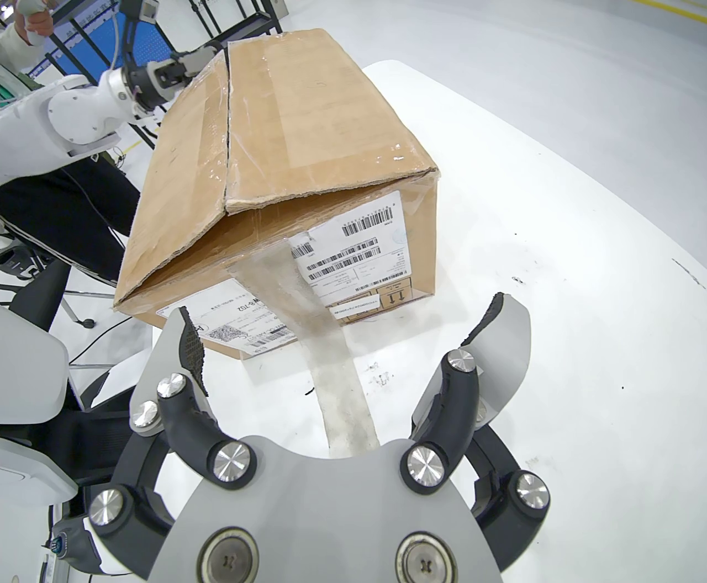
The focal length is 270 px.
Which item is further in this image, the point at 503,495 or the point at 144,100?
the point at 144,100

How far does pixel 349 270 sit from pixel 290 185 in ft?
0.26

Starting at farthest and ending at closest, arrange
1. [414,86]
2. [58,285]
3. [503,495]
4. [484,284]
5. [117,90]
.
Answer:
[58,285]
[414,86]
[117,90]
[484,284]
[503,495]

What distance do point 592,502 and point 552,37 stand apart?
7.889 feet

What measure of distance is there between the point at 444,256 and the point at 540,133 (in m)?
1.35

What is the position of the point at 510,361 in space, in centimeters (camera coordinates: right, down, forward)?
(5.3, 2.4, 7.9)

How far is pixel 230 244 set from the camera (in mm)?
169

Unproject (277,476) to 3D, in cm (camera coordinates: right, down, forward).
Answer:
(-1.3, 4.2, 5.6)

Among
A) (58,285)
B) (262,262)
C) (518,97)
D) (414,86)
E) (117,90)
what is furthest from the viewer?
(518,97)

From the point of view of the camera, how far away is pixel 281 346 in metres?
0.30

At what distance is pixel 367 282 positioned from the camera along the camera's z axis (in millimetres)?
224

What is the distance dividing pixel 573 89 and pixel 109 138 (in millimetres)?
1902

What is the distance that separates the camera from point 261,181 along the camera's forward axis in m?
0.16

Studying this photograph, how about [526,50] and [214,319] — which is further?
[526,50]

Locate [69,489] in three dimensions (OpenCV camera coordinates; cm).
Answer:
(-57.3, 44.4, 51.1)

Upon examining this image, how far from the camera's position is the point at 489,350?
0.268ft

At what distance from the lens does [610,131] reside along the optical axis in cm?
101.9

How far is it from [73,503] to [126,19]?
114.1cm

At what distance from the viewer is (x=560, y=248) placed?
25.1 cm

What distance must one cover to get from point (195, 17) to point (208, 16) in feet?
0.50

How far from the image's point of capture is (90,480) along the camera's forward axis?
1.898 feet

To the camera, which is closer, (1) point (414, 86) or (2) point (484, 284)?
(2) point (484, 284)

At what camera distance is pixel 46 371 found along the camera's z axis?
384 mm
